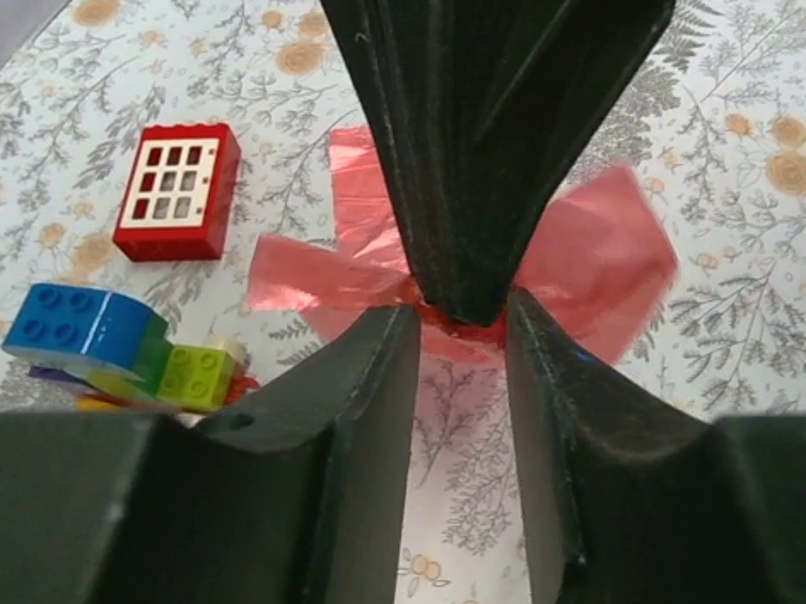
### Work out how far the red box at pixel column 176, row 207 is from the camera's viewpoint. (Unit: metres)
0.453

### How long would the red box at pixel column 176, row 207 be if I held it up to a ruler? (Unit: metres)
0.100

### how wide the red box at pixel column 176, row 207 is? (Unit: metres)
0.069

